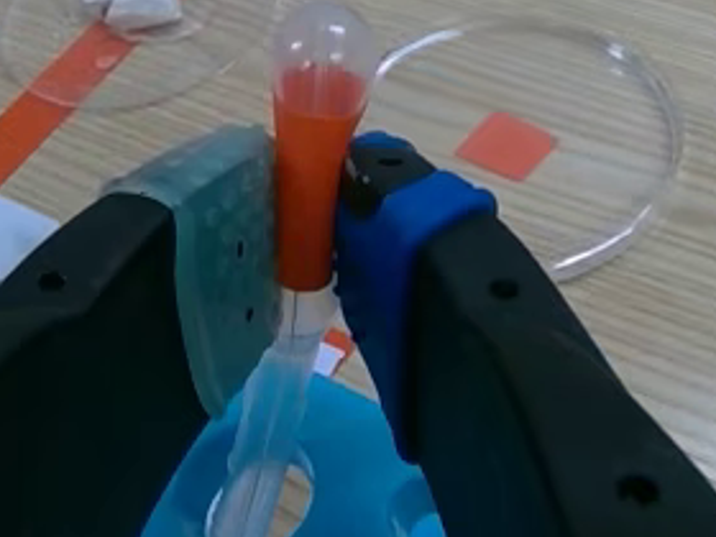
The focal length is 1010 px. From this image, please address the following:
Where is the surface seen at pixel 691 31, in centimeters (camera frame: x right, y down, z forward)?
(9.5, -6.7, 27.6)

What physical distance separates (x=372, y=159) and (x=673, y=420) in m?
0.131

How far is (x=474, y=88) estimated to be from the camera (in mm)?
275

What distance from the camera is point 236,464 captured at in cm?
12.6

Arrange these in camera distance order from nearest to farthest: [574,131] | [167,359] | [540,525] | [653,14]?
[540,525] → [167,359] → [574,131] → [653,14]

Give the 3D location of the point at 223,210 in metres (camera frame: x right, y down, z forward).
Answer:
(-0.013, -0.006, 0.102)

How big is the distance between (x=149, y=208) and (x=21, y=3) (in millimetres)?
263

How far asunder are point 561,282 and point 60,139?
0.484 ft

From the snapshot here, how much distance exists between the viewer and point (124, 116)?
0.947ft

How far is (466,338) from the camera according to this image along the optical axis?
0.082 m

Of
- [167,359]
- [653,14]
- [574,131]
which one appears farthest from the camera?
[653,14]

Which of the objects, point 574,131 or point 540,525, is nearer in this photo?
point 540,525

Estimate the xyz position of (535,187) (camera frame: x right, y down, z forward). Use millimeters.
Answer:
(45, -21, 252)

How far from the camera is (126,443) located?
0.300 feet

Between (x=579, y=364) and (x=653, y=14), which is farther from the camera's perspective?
(x=653, y=14)

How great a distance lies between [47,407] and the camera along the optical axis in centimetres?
7.9

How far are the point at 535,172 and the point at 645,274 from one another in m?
0.040

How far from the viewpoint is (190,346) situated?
0.101 metres

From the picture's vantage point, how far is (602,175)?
0.824ft

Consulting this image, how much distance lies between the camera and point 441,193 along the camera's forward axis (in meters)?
0.100

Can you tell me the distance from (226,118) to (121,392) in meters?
0.201

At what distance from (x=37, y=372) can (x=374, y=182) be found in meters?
0.039

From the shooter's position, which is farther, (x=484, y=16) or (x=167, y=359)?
(x=484, y=16)
